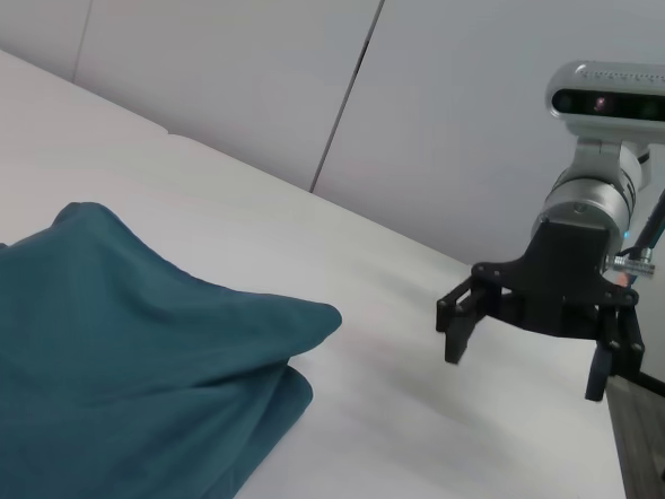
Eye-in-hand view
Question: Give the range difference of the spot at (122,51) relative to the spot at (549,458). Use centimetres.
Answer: 47.1 centimetres

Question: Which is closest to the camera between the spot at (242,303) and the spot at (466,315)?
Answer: the spot at (466,315)

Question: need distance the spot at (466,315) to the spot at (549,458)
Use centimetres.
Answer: 13.5 centimetres

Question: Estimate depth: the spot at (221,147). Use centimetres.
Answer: 95.3 centimetres

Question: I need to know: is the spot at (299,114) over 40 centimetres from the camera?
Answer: yes

